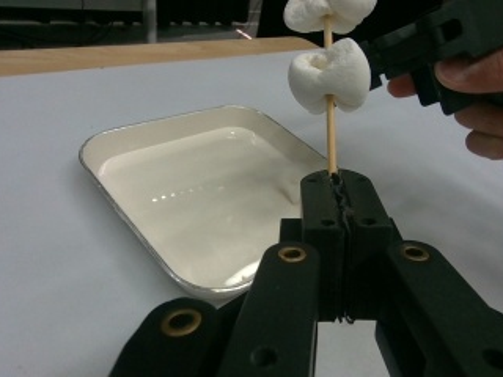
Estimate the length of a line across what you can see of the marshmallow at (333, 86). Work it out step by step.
Physical size ≈ 2.7 cm
Endpoints: (320, 51), (341, 108)
Apparent size = √((341 − 320)² + (108 − 51)²) = 61 px
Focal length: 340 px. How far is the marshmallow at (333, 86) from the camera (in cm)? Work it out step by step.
Distance from the camera = focal length × physical size / apparent size = 340 × 2.7 / 61 = 15.0 cm
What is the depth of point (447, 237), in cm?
26.7
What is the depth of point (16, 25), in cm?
156.9
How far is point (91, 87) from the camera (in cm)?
30.0
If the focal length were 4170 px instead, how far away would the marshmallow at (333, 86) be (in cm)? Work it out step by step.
Distance from the camera = focal length × physical size / apparent size = 4170 × 2.7 / 61 = 184.6 cm
